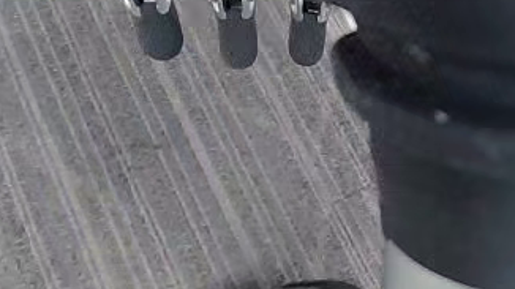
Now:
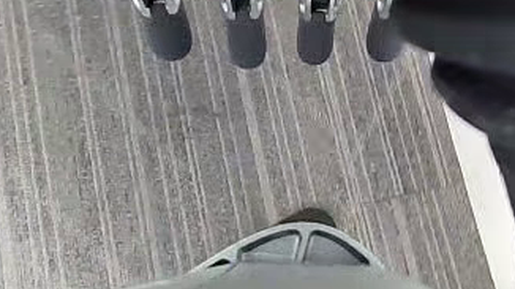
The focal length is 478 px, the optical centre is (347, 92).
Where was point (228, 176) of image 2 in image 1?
[184, 208]
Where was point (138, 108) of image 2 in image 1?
[67, 158]
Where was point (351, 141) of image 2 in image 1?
[306, 143]
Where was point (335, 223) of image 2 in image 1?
[310, 231]
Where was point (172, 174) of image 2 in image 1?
[122, 221]
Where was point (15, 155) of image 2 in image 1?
out of view
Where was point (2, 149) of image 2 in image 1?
out of view
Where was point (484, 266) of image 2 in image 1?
hidden
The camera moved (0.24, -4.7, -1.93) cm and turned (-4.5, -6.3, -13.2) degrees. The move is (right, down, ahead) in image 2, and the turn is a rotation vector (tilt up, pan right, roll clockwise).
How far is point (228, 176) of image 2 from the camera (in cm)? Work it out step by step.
Match in image 1: (184, 208)
Lens distortion: small
Corrected for the turn = (184, 208) rotated by (4.5, 6.3, 13.2) degrees = (225, 134)
Disparity in y = 134 - 176 = -42 px
Pixels from centre = 134 - 92 = 42 px
Depth = (focal length * move down - pixels from centre * move ahead) / disparity = (478 * (-4.7) - 42 * (-1.93)) / (-42) = (-2246.6 - (-81.06)) / (-42) = -2165.54 / (-42) = 51.6 cm
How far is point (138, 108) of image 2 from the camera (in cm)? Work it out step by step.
Match in image 1: (67, 158)
Lens distortion: small
Corrected for the turn = (67, 158) rotated by (4.5, 6.3, 13.2) degrees = (131, 62)
Disparity in y = 62 - 108 = -46 px
Pixels from centre = 62 - 92 = -30 px
Depth = (focal length * move down - pixels from centre * move ahead) / disparity = (478 * (-4.7) - (-30) * (-1.93)) / (-46) = (-2246.6 - 57.9) / (-46) = -2304.5 / (-46) = 50.1 cm
